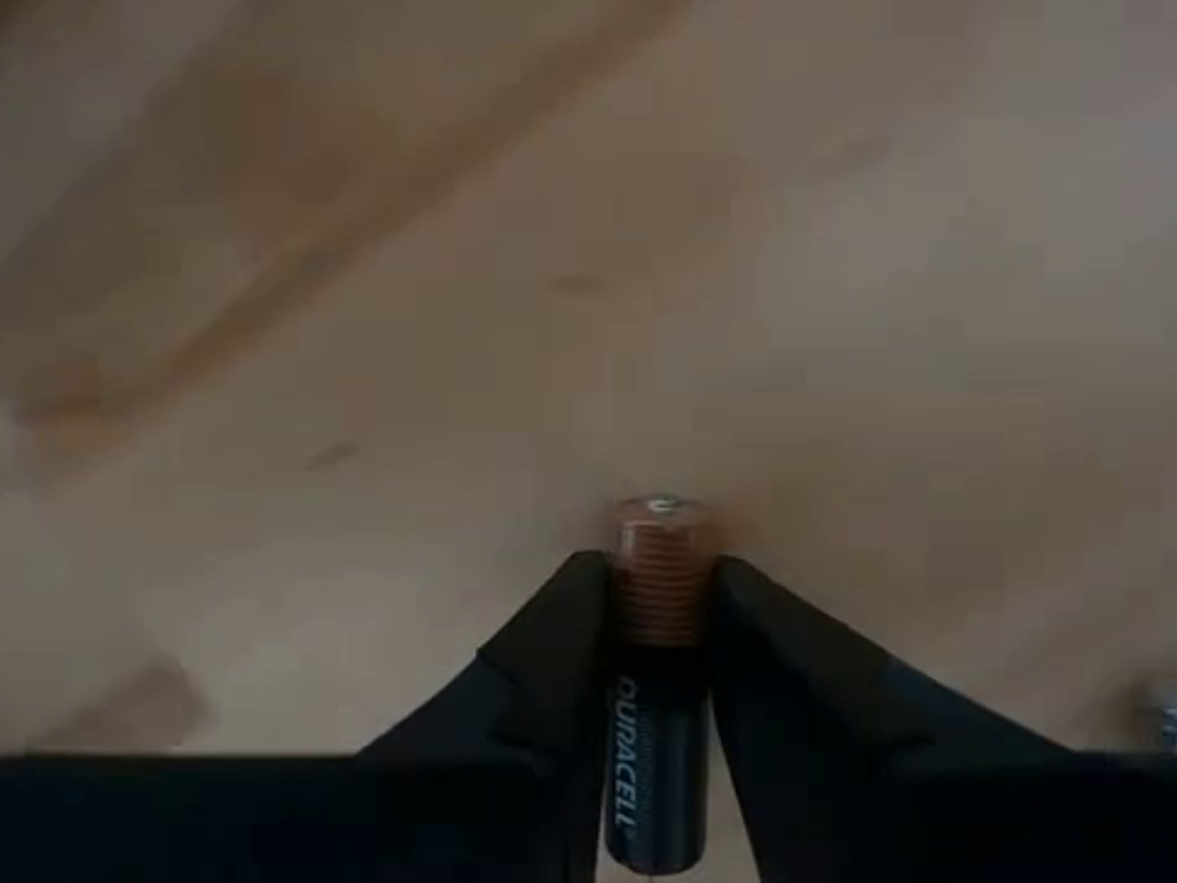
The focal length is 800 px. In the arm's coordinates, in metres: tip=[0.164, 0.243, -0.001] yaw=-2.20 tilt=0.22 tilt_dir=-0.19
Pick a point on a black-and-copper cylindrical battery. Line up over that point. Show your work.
Black-and-copper cylindrical battery: pixel (658, 739)
Where the gripper would land: (653, 587)
Error right in the image ~ 0.001 m
Error up in the image ~ -0.015 m
Image right, in the arm's axes = (cos(yaw), sin(yaw)) = (cos(-2.20), sin(-2.20)) = (-0.589, -0.808)
Image up, in the arm's axes = (-sin(yaw), cos(yaw)) = (0.808, -0.589)
Move = error right * image right + error up * image up = 0.001 * (-0.589, -0.808) + (-0.015) * (0.808, -0.589) = (-0.013, 0.008) m
New position = tip + move = (0.164, 0.243) + (-0.013, 0.008) = (0.151, 0.251) m
Distance to move = sqrt((-0.013)**2 + 0.008**2) = 0.015 m
Lined up to begin with (within 0.02 m)? 0.015 < 0.02, so yes
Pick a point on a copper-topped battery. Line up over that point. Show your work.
Copper-topped battery: pixel (663, 560)
Where the gripper would land: (653, 587)
Error right in the image ~ 0.002 m
Error up in the image ~ 0.006 m
Image right, in the arm's axes = (cos(yaw), sin(yaw)) = (cos(-2.20), sin(-2.20)) = (-0.589, -0.808)
Image up, in the arm's axes = (-sin(yaw), cos(yaw)) = (0.808, -0.589)
Move = error right * image right + error up * image up = 0.002 * (-0.589, -0.808) + 0.006 * (0.808, -0.589) = (0.004, -0.005) m
New position = tip + move = (0.164, 0.243) + (0.004, -0.005) = (0.168, 0.238) m
Distance to move = sqrt(0.004**2 + (-0.005)**2) = 0.006 m
Lined up to begin with (within 0.02 m)? 0.006 < 0.02, so yes
